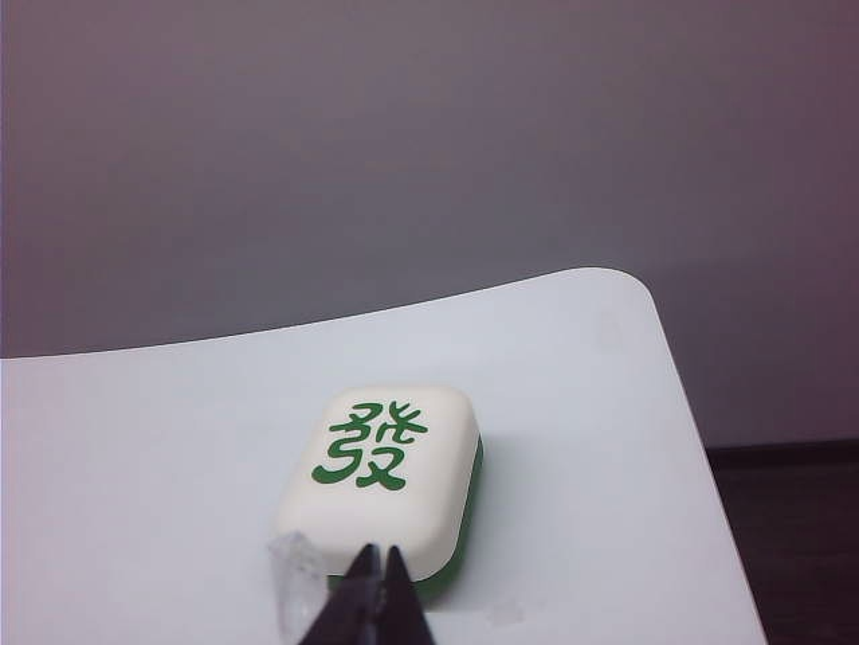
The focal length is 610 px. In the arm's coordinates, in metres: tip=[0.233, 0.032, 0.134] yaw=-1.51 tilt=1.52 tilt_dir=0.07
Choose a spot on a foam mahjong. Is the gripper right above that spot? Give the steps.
Foam mahjong: pixel (383, 488)
Going straight down, the gripper lands: below the image
Error right in the image ≈ -0.047 m
Error up in the image ≈ 0.127 m
Image right, in the arm's axes = (cos(yaw), sin(yaw)) = (cos(-1.51), sin(-1.51)) = (0.061, -0.998)
Image up, in the arm's axes = (-sin(yaw), cos(yaw)) = (0.998, 0.061)
Move = error right × image right + error up × image up = -0.047 × (0.061, -0.998) + 0.127 × (0.998, 0.061) = (0.124, 0.055) m
New position = tip + move = (0.233, 0.032) + (0.124, 0.055) = (0.357, 0.087) m
Length of the move = √(0.124² + 0.055²) = 0.136 m
Lined up (within 0.02 m)? 0.136 ≥ 0.02, so no
